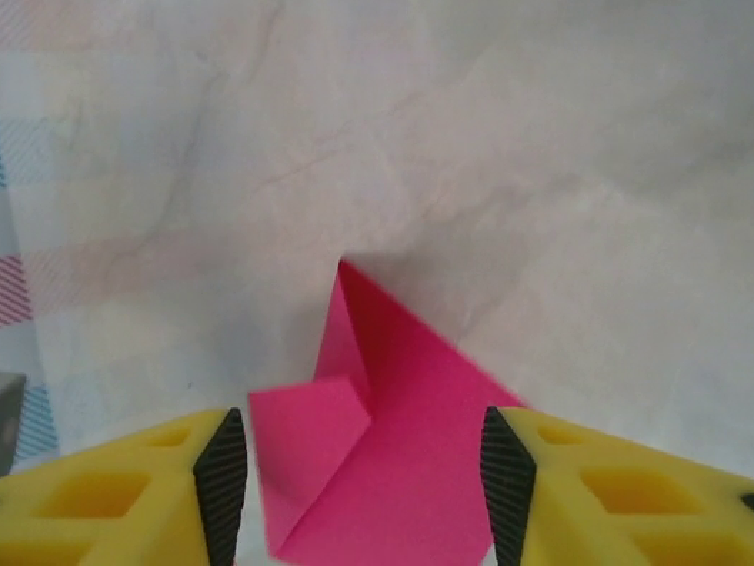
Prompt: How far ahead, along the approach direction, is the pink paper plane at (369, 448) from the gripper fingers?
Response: That'd be 3.2 in.

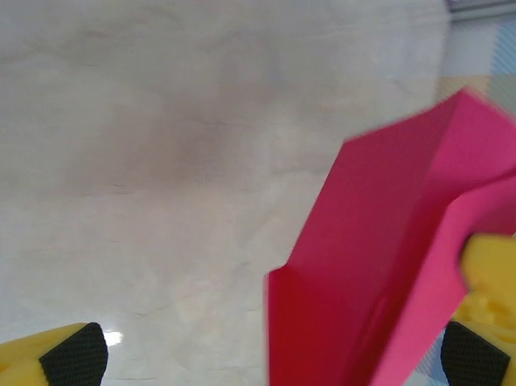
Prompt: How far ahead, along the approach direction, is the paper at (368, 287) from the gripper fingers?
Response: That'd be 1.5 in.

